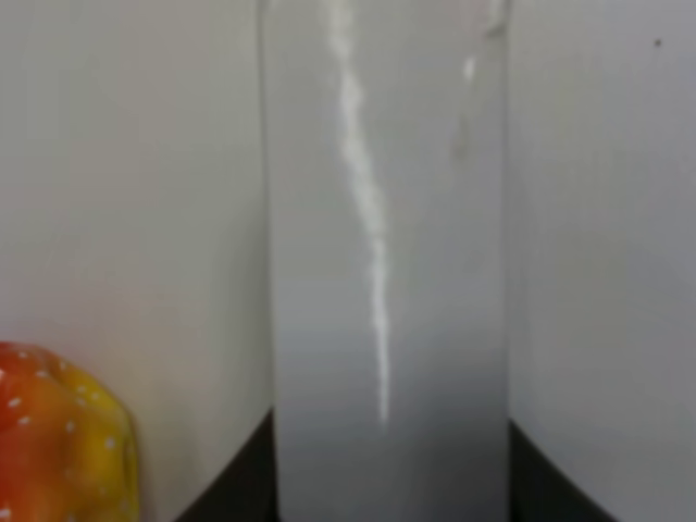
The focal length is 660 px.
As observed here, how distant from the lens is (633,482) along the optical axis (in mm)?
140

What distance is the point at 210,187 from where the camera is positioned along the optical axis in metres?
0.149

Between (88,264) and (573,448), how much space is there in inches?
4.54

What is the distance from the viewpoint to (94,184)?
153mm

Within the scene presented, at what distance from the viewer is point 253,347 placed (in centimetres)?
15.0

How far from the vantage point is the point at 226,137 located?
5.79 inches

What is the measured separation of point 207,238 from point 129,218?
1.9 cm

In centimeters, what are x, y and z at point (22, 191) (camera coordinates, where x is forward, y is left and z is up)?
(15.6, 7.6, 1.5)

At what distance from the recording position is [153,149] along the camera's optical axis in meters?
0.150

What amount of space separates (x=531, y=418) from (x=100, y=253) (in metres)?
0.103

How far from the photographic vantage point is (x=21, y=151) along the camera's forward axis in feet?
0.510

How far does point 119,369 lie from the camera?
155 mm

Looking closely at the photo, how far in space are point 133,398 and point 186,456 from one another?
0.018 meters

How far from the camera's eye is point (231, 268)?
0.149m

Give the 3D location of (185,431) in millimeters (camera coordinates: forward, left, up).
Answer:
(155, 37, -40)

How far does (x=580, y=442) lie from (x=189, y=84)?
11.5 centimetres

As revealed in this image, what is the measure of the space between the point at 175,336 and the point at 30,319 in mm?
35

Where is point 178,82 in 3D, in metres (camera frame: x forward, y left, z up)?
(0.148, 0.037, 0.039)
